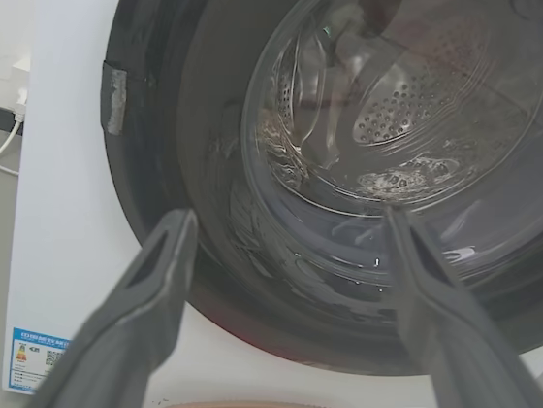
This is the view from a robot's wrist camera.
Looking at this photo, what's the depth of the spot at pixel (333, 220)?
Its depth is about 47.6 centimeters.
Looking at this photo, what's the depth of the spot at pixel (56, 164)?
Its depth is about 40.7 centimeters.
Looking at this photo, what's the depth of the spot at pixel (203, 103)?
Its depth is about 35.7 centimeters.
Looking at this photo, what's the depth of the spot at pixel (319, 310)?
Its depth is about 47.3 centimeters.
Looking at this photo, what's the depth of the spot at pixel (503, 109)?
Its depth is about 42.9 centimeters.
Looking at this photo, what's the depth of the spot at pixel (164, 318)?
Its depth is about 8.2 centimeters.
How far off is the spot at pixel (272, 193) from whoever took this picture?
Roughly 43.7 centimeters.
